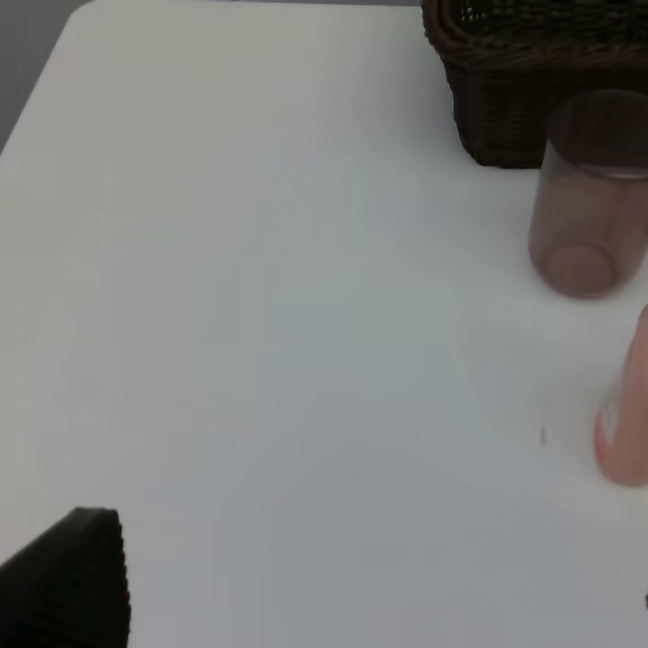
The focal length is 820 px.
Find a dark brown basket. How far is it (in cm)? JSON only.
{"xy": [517, 57], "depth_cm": 45.1}
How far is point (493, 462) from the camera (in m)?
0.411
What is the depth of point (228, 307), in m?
0.470
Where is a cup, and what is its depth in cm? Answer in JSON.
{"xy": [617, 145], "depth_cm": 40.0}
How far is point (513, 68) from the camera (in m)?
0.452
